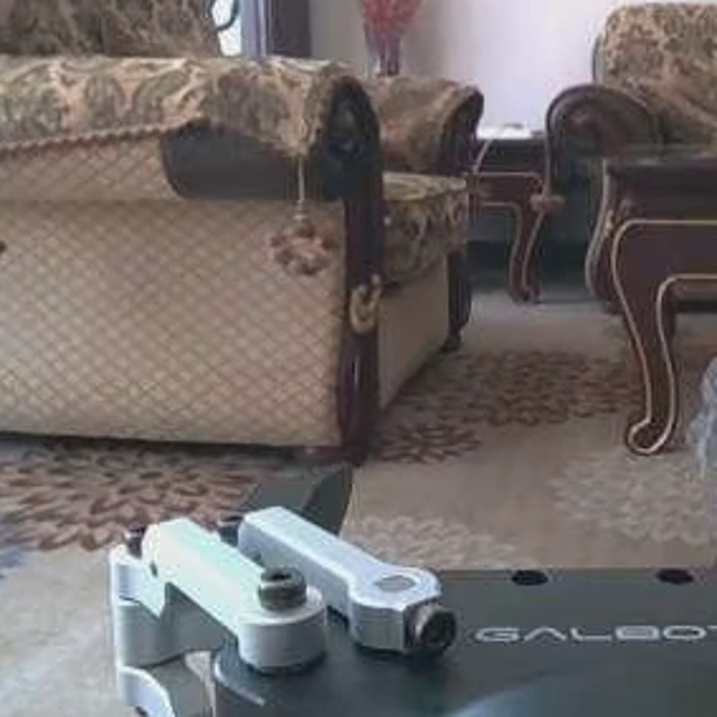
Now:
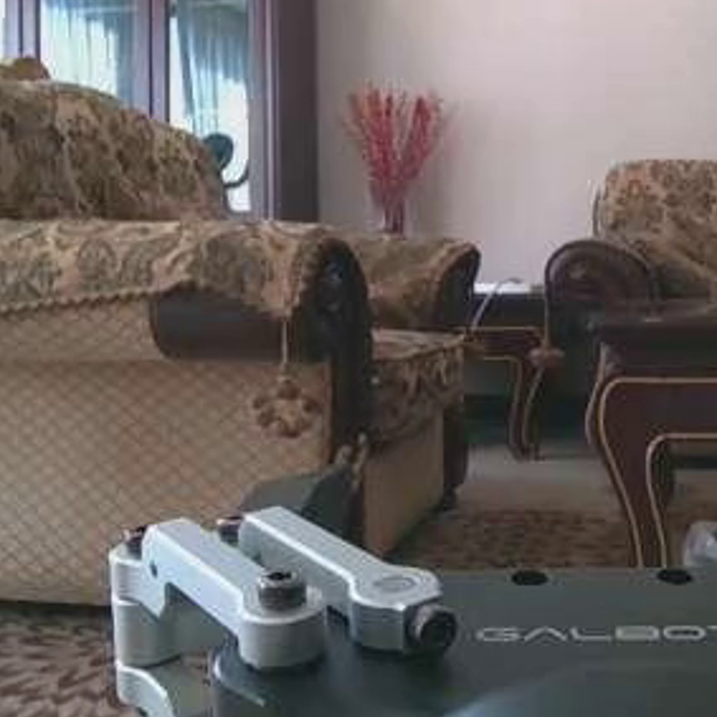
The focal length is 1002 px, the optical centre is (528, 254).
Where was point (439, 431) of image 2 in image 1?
[445, 275]
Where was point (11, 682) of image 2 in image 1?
[44, 509]
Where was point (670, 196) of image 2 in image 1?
[671, 41]
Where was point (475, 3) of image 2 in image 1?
out of view
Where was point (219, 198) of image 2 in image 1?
[214, 39]
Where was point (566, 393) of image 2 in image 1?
[566, 239]
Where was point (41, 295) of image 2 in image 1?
[50, 132]
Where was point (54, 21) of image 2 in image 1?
out of view
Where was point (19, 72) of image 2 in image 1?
out of view
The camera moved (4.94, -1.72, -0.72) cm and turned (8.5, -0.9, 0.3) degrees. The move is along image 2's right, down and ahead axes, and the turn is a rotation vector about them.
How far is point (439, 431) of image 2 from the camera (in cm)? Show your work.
In image 1: (445, 275)
Lens distortion: small
With the camera's turn undone = (445, 275) rotated by (-8.5, 0.9, -0.3) degrees = (460, 426)
Disparity in x = 460 − 439 = 21 px
Pixels from centre = 460 − 528 = -68 px
Depth = (focal length × move right − pixels from centre × move ahead) / disparity = (1002 × 4.94 − (-68) × (-0.72)) / 21 = (4949.88 − 48.96) / 21 = 4900.92 / 21 = 233.4 cm
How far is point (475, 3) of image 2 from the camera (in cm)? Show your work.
In image 1: out of view, so can't triangulate
Depth ≈ 388.0 cm
